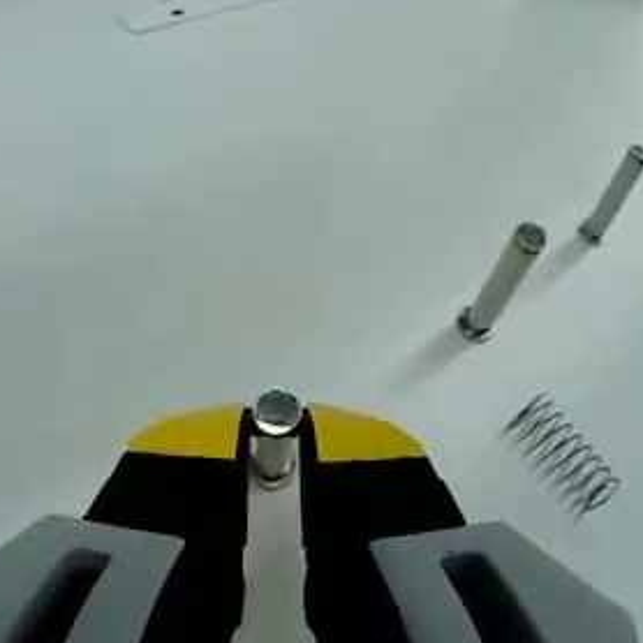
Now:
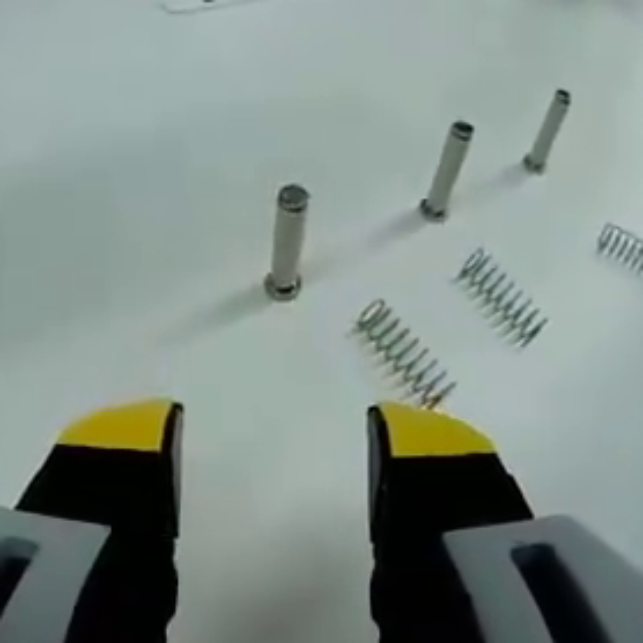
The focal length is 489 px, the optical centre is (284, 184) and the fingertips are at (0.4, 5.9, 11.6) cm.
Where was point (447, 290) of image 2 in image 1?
[492, 445]
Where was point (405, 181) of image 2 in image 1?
[426, 252]
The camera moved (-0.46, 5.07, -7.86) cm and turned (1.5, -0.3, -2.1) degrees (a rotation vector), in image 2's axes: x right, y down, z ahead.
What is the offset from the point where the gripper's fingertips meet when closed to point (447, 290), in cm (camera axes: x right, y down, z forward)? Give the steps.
Match in image 1: (492, 445)
Lens distortion: too large to triangulate
Depth by eye: about 22.8 cm
Right of the camera: about 8.0 cm
Down from the camera: about 5.2 cm
From the fingertips = (right, down, depth) - fingertips = (8.0, 5.2, 22.8) - (0.4, 5.9, 11.6) = (7.6, -0.7, 11.2) cm
Between the fingers? no
